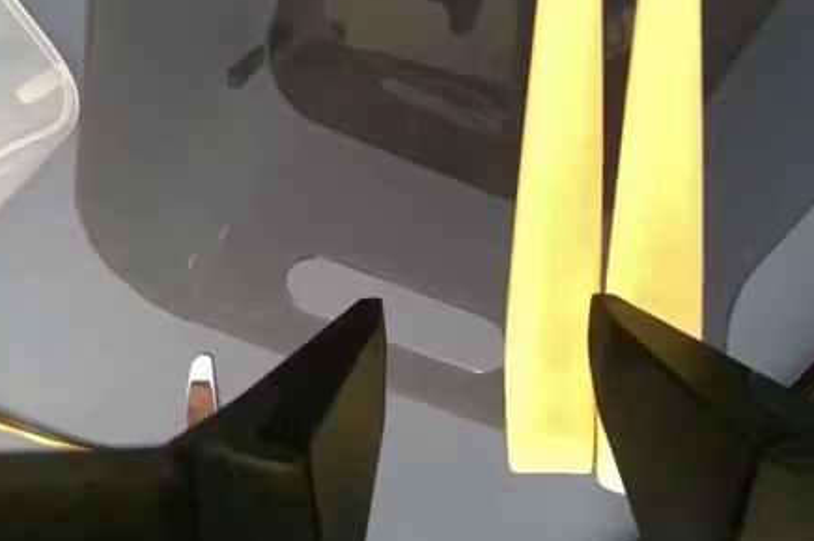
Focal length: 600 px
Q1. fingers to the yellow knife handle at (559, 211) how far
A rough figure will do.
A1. The gap is 1 inch.

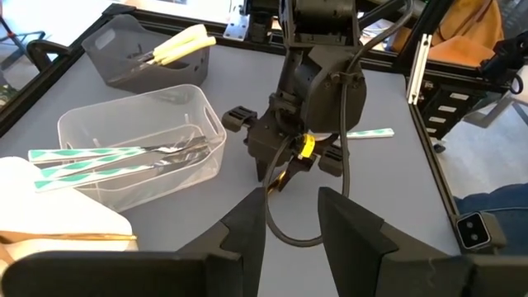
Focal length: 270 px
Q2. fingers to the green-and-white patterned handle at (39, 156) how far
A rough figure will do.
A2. The gap is 13 inches.

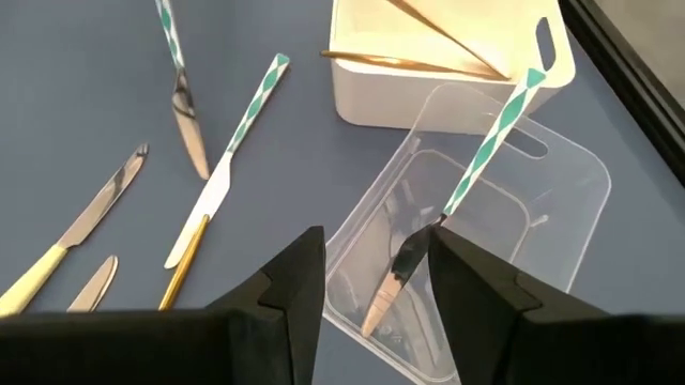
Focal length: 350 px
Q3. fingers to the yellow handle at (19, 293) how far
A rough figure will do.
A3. The gap is 12 inches.

